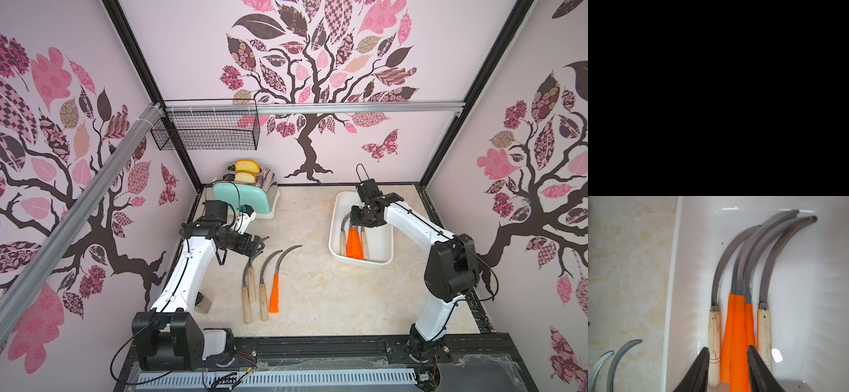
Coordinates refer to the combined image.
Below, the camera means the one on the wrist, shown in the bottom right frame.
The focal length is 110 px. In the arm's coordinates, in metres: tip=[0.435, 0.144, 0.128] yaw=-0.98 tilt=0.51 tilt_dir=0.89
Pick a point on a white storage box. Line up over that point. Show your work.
White storage box: pixel (672, 281)
Going straight down, the gripper lands at: (738, 324)
Gap right in the picture: about -0.091 m
Gap up in the picture: about 0.064 m
Picture right, in the arm's axes = (cos(yaw), sin(yaw)) = (cos(-0.98), sin(-0.98)) = (0.557, -0.830)
Picture up, in the arm's axes = (-sin(yaw), cos(yaw)) = (0.830, 0.557)
Move = gap right * picture right + gap up * picture up = -0.091 * (0.557, -0.830) + 0.064 * (0.830, 0.557) = (0.002, 0.111) m
New position = tip + move = (0.435, 0.144) + (0.002, 0.111) = (0.437, 0.255) m
Distance to move = sqrt(0.002^2 + 0.111^2) = 0.111 m
Lined up already (within 0.02 m)? 0.111 >= 0.02, so no
